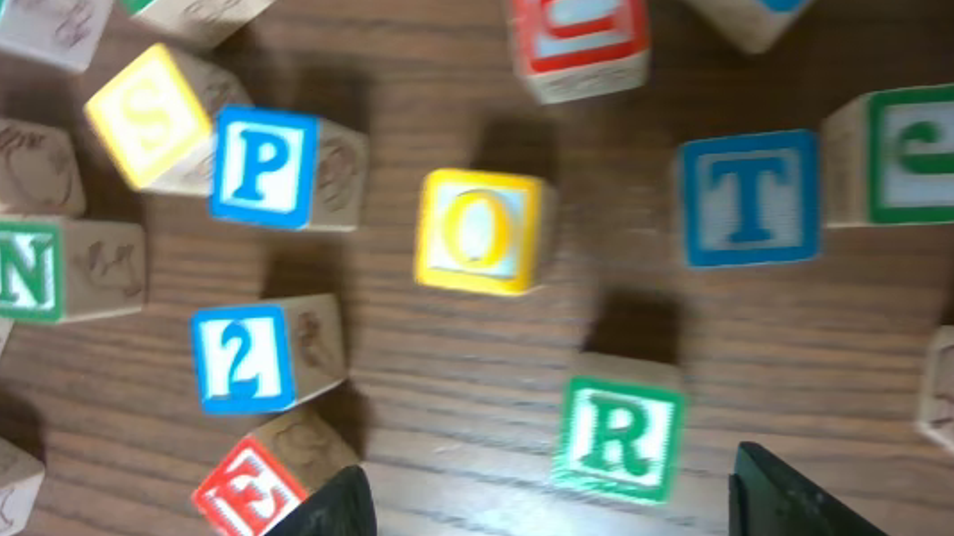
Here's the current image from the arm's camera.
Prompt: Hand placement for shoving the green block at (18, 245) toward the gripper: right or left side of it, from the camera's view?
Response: left

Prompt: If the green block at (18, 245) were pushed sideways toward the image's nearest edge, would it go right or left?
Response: left

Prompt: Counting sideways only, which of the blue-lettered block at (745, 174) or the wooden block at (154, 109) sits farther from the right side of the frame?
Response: the wooden block

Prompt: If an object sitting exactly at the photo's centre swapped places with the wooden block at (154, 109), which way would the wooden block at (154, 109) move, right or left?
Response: right

